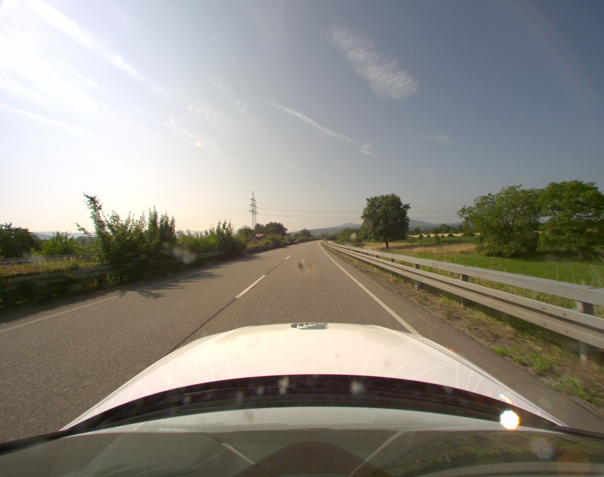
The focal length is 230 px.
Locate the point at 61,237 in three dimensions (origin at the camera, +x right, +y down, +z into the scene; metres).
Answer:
(-27.33, 0.01, 25.26)

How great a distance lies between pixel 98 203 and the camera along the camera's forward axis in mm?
8476

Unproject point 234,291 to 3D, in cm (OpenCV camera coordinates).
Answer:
(-218, 164, 689)

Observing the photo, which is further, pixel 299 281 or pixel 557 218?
pixel 557 218

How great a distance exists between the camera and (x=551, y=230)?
3096 centimetres

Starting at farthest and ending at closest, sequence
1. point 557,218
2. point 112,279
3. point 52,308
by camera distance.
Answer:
point 557,218 → point 112,279 → point 52,308

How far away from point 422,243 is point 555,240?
38.6 m

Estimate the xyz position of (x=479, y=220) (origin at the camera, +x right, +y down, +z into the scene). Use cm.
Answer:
(2935, -281, 3829)

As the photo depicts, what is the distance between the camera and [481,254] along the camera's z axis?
144ft

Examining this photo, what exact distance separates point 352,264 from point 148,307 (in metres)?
11.0

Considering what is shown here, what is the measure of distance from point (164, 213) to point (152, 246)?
7.75ft

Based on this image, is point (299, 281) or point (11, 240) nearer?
point (299, 281)

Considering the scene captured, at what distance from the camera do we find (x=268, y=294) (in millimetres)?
6465

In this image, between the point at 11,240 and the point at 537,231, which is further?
the point at 11,240

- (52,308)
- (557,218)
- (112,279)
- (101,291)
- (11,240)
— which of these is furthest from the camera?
(11,240)

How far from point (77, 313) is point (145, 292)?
2139 mm

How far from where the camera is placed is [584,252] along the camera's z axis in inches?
1450

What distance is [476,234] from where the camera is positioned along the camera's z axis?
43089mm

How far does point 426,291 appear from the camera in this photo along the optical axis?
6318 millimetres

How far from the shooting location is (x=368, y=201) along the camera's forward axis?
2664 inches

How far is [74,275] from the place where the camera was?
21.8ft

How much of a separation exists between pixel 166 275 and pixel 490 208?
46.8m

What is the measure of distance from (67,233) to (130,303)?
28.6 metres
